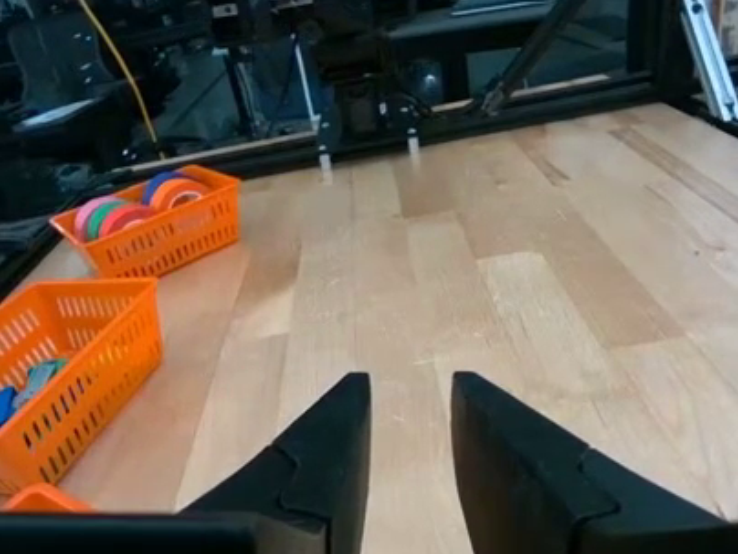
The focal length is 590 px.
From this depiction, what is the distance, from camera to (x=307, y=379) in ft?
1.189

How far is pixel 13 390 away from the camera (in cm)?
35.7

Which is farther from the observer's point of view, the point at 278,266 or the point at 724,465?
the point at 278,266

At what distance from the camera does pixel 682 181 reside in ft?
1.679

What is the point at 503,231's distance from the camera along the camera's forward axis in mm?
491

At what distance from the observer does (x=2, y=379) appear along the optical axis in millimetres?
367

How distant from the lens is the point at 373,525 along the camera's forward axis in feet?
0.857

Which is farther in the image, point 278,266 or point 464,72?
point 464,72

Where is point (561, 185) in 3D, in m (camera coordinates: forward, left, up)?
(0.549, -0.176, 0.083)

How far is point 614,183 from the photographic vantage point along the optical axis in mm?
532

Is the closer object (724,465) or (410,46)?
(724,465)

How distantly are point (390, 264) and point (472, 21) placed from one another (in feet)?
2.758

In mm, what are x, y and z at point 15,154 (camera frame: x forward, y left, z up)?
(2027, 1234, 427)

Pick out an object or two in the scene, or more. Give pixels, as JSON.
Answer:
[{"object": "tape rolls", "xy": [143, 205]}]

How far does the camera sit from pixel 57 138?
2.060 metres

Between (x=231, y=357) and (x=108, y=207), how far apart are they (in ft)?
0.766

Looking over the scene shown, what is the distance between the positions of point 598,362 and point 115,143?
89.81 inches

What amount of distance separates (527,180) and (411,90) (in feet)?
0.817
